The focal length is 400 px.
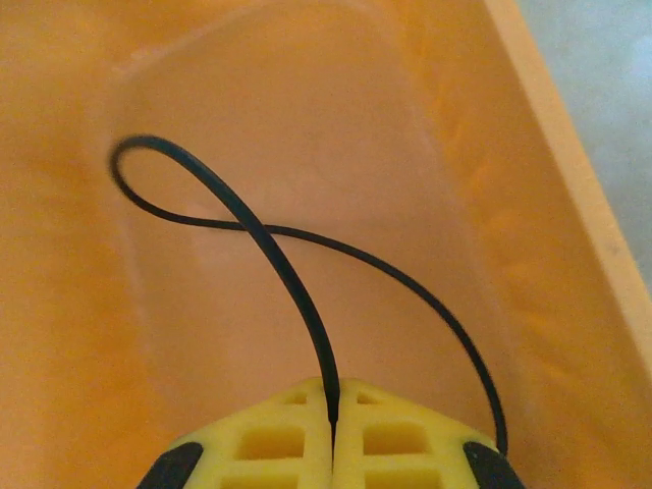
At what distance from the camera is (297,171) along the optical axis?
0.154 metres

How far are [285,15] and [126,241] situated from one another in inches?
4.43

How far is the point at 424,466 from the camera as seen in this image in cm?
5.8

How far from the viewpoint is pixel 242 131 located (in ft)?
0.528

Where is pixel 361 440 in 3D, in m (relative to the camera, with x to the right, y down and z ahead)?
(0.006, 0.031, 0.066)

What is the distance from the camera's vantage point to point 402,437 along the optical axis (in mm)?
72

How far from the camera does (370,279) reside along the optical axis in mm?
144

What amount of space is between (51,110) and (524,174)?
171 millimetres

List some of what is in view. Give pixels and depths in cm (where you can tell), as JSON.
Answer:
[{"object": "thin black wire", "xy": [275, 250]}, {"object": "orange plastic tray", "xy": [530, 122], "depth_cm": 8.0}]

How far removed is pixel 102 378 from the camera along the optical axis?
0.141 m

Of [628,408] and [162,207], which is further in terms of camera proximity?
[162,207]

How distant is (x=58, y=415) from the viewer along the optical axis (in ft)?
0.404

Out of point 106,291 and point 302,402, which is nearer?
point 302,402

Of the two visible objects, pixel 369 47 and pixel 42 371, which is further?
pixel 369 47

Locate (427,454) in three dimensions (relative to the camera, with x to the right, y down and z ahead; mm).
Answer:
(16, 32, 61)

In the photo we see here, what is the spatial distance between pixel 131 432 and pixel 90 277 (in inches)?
2.34

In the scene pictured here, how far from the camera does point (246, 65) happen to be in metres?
0.163

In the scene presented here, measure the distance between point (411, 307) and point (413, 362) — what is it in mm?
19
